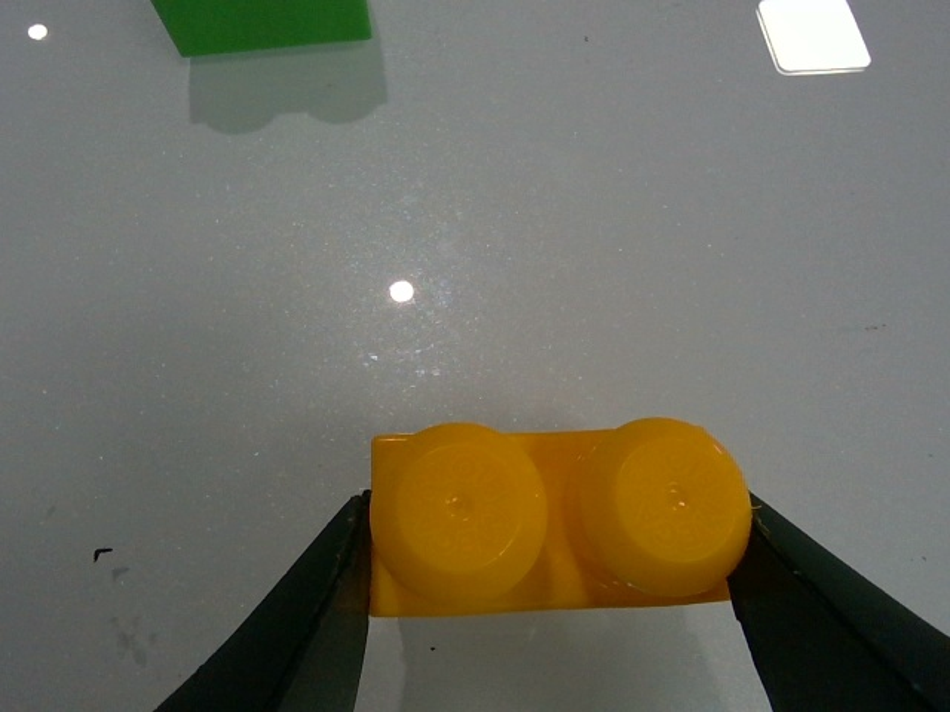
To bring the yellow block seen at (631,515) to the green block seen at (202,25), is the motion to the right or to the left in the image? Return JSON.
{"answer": "left"}
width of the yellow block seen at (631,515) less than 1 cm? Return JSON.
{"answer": false}
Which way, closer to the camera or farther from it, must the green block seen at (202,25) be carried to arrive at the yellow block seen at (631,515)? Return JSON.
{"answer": "closer"}
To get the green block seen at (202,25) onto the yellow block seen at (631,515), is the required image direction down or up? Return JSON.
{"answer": "down"}
